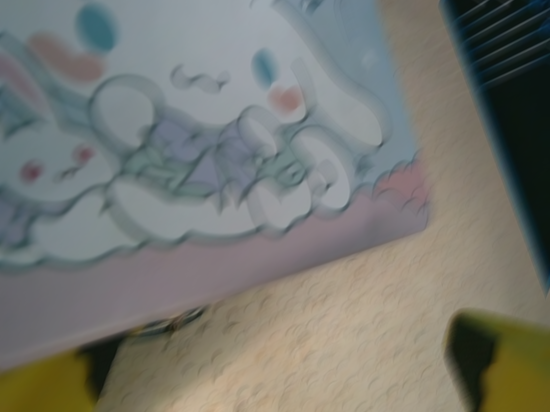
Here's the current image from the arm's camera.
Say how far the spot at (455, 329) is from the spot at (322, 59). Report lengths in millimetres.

The distance is about 81 mm.

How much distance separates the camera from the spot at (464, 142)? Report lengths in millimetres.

That's 380 mm.

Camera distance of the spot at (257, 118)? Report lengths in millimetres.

Estimated at 69 mm.

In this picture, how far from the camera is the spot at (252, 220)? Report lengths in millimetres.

Maybe 62 mm.

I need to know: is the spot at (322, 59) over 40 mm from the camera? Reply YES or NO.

YES

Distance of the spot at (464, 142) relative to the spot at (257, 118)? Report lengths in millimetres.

385 mm or so.

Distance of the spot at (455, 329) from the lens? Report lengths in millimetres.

89 mm from the camera.

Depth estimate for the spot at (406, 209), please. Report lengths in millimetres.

That's 100 mm.

